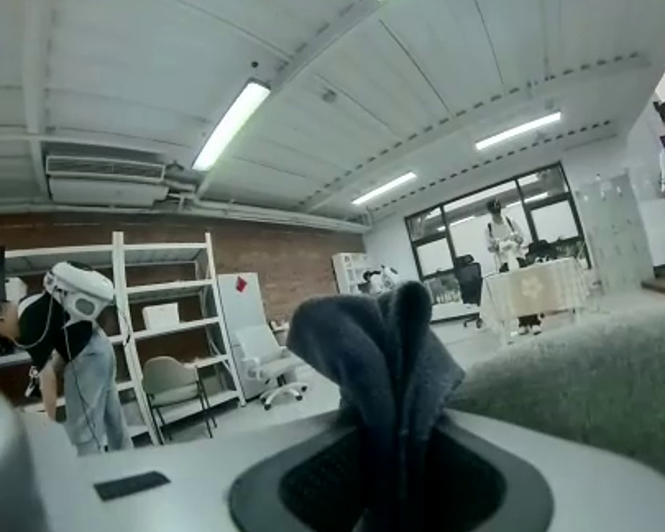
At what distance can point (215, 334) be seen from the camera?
3.02 m

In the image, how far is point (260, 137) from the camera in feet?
9.25

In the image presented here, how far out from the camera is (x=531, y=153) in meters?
3.46

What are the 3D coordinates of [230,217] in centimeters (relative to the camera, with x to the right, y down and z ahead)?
(-151.9, -71.7, 370.2)

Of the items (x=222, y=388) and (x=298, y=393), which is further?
(x=222, y=388)

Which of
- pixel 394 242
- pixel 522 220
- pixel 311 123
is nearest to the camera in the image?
pixel 311 123

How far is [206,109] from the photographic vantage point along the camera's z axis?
2218mm

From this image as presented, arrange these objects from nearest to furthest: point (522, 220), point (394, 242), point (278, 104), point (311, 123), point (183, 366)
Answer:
point (183, 366)
point (278, 104)
point (311, 123)
point (522, 220)
point (394, 242)

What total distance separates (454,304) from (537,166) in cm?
327.5

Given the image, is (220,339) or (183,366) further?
(220,339)

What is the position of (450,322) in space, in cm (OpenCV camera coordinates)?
(247.1, 120.1, 472.3)

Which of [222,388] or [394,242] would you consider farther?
[394,242]

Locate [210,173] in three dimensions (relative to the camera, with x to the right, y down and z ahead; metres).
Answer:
(-1.492, -1.110, 2.922)

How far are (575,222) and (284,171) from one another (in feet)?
16.65

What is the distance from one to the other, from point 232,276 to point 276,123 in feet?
6.02

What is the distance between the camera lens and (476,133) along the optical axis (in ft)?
10.19

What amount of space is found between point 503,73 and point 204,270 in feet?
13.84

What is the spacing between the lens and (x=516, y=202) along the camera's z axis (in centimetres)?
381.1

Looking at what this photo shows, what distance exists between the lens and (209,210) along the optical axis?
3.44 meters

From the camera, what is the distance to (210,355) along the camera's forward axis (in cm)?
310.0

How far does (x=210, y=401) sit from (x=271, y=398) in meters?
0.77

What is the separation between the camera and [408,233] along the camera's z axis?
5.25 meters

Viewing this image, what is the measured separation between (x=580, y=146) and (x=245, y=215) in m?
5.81
